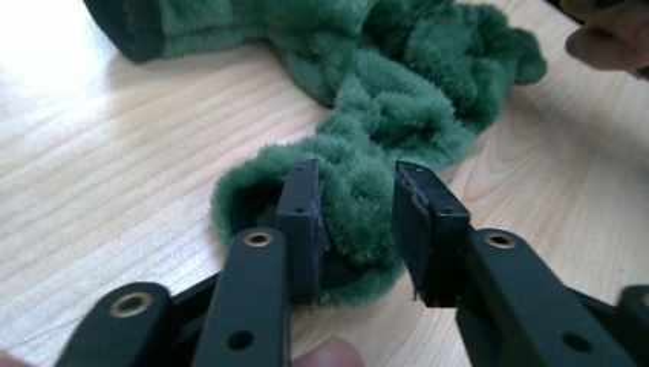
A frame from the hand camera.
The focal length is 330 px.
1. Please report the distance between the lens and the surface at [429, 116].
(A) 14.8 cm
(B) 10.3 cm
A
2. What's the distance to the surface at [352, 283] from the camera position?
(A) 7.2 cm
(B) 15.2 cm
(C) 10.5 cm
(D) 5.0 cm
C
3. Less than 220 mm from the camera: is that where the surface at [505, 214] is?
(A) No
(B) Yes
B
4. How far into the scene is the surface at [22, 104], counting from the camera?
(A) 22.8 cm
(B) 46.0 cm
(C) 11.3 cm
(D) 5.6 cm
C
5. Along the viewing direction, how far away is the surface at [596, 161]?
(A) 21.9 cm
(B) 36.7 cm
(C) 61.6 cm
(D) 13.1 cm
A
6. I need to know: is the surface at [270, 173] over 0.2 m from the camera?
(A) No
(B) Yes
A
